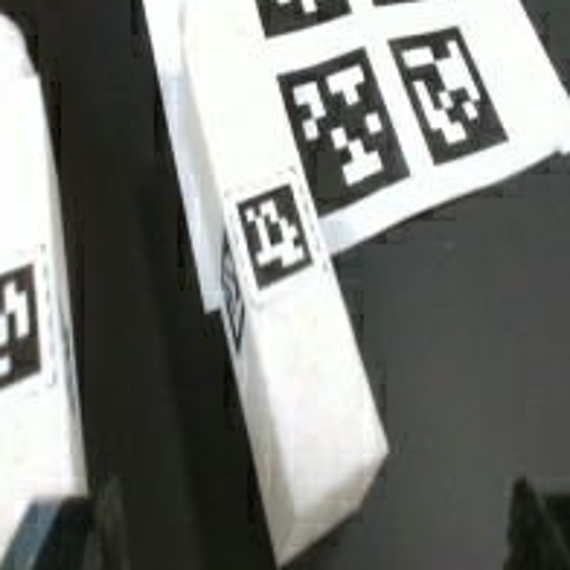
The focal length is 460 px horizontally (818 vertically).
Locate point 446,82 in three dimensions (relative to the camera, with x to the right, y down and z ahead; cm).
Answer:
(8.2, -5.8, 23.1)

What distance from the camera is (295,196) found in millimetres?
155

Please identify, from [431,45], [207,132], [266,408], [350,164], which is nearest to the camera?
[266,408]

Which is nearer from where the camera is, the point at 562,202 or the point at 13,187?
the point at 13,187

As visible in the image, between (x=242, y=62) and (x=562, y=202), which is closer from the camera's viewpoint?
(x=242, y=62)

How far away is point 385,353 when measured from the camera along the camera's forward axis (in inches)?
6.96

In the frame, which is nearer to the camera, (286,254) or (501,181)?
(286,254)

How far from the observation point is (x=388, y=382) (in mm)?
173

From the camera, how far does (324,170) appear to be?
0.657 feet

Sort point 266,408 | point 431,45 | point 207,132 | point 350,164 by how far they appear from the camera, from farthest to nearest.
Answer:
point 431,45 > point 350,164 > point 207,132 > point 266,408

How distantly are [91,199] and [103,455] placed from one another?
0.058 meters

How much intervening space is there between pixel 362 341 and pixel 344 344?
39 millimetres

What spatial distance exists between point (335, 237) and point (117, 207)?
8.6 centimetres

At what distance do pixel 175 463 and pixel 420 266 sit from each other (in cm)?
10.8

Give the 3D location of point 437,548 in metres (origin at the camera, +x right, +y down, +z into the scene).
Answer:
(0.052, 0.051, 0.156)

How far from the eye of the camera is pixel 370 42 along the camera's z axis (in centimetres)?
23.1

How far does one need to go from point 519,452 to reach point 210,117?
13.4 centimetres

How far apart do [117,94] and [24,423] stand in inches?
3.94

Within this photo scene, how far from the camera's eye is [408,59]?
0.232 metres

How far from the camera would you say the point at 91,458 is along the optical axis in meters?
0.147

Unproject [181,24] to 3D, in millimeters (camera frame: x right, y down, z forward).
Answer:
(-41, -58, 185)

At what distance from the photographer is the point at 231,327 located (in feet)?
0.529

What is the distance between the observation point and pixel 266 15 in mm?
225
